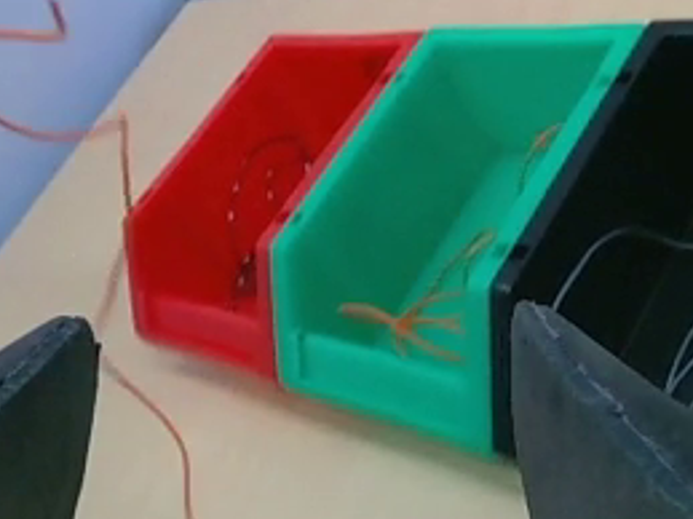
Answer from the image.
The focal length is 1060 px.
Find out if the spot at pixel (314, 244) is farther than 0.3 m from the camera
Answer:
yep
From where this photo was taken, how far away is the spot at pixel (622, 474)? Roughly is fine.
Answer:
9 cm
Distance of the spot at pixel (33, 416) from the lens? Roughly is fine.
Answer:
12 cm
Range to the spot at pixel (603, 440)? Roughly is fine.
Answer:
10 cm
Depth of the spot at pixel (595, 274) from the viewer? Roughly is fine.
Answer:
40 cm
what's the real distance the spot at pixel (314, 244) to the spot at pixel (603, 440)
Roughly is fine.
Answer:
36 cm
